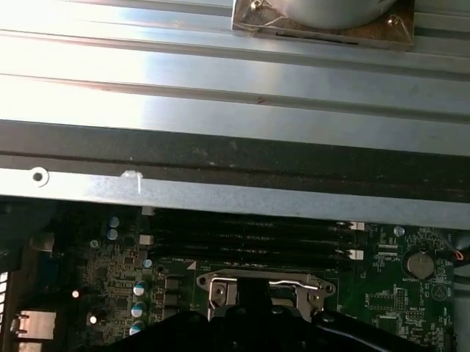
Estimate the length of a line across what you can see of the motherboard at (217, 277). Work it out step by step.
Actual span ~ 29.4 cm
Opposite edges: (57, 277), (452, 279)
Span in pixels = sqrt((452 - 57)**2 + (279 - 277)**2) = 395 px
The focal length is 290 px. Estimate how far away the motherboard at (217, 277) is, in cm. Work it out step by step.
Depth = focal length * actual span / span in pixels = 290 * 29.4 / 395 = 21.6 cm
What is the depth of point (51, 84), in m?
0.249
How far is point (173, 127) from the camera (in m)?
0.251
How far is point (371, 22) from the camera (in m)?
0.253
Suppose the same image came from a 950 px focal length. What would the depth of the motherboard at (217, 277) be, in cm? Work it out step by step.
Depth = focal length * actual span / span in pixels = 950 * 29.4 / 395 = 70.7 cm
